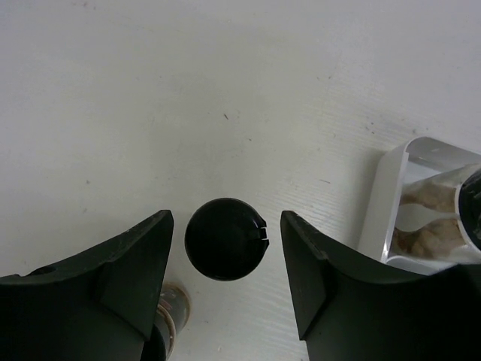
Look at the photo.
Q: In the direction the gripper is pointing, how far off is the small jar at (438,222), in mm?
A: That'd be 15 mm.
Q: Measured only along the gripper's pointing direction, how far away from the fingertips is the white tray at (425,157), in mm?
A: 96 mm forward.
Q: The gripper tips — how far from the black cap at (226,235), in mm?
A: roughly 10 mm
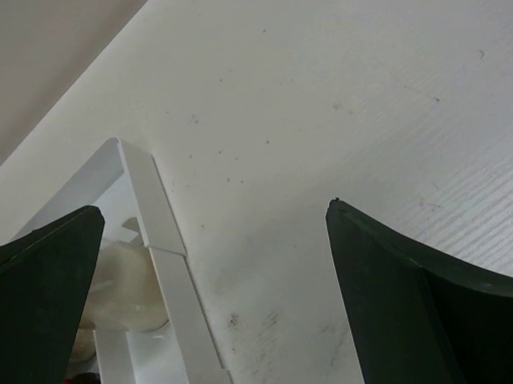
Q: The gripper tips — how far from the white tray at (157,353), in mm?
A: roughly 205 mm
